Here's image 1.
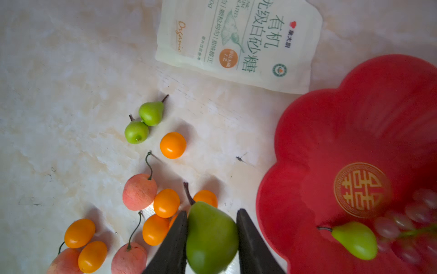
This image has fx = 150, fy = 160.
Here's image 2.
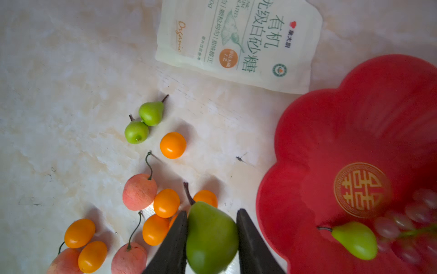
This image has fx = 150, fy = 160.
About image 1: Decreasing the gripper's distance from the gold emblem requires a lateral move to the right.
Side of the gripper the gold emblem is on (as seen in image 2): right
